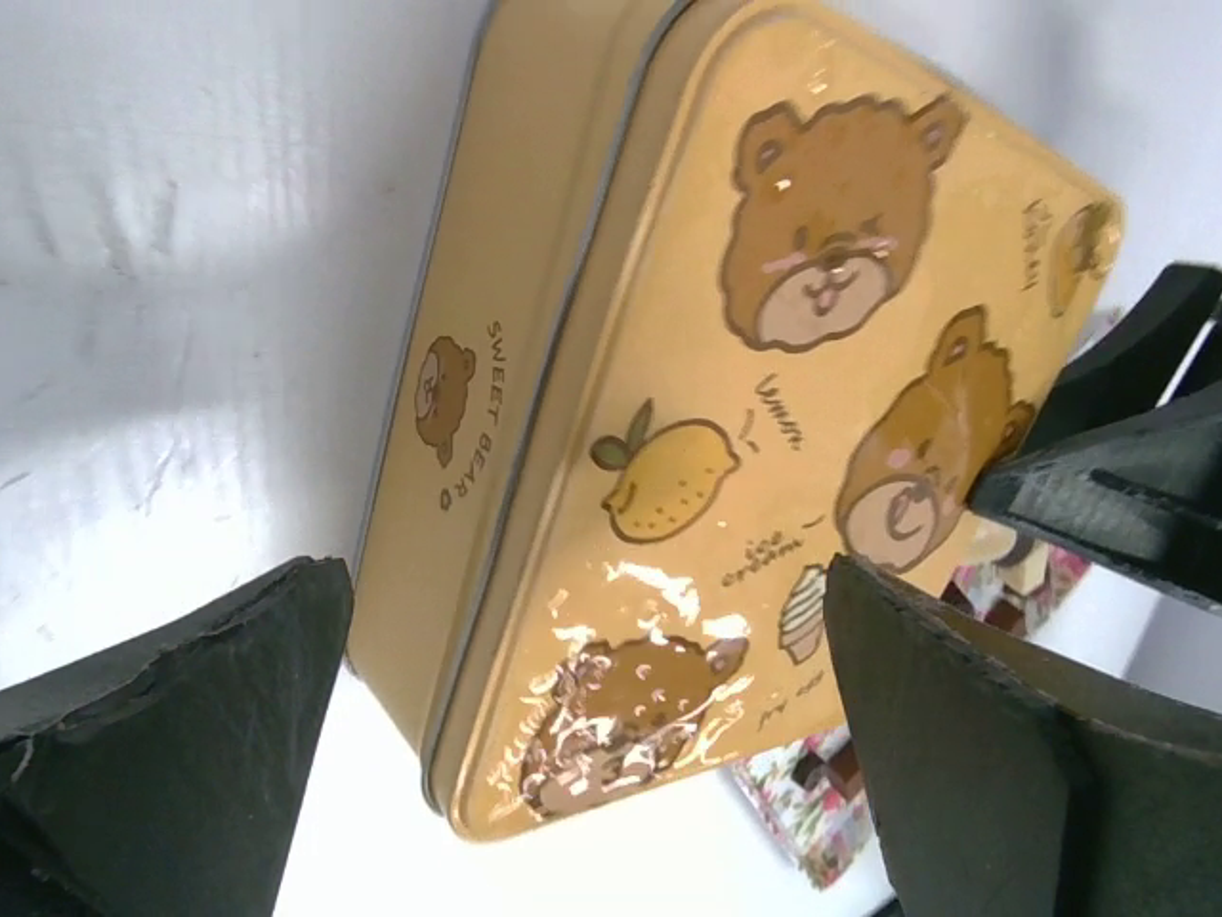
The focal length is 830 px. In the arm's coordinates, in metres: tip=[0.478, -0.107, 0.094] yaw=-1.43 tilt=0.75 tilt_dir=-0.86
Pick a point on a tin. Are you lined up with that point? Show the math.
Tin: at (724, 478)
Spot straight below the gripper: (545, 542)
Error right in the image ≈ 0.043 m
Error up in the image ≈ 0.000 m
Image right, in the arm's axes = (cos(yaw), sin(yaw)) = (cos(-1.43), sin(-1.43)) = (0.140, -0.990)
Image up, in the arm's axes = (-sin(yaw), cos(yaw)) = (0.990, 0.140)
Move = error right * image right + error up * image up = 0.043 * (0.140, -0.990) + 0.000 * (0.990, 0.140) = (0.006, -0.043) m
Goal = tip + move = (0.478, -0.107) + (0.006, -0.043) = (0.484, -0.150) m
Distance to move = sqrt(0.006^2 + (-0.043)^2) = 0.043 m
Lined up (within 0.02 m)? 0.043 >= 0.02, so no
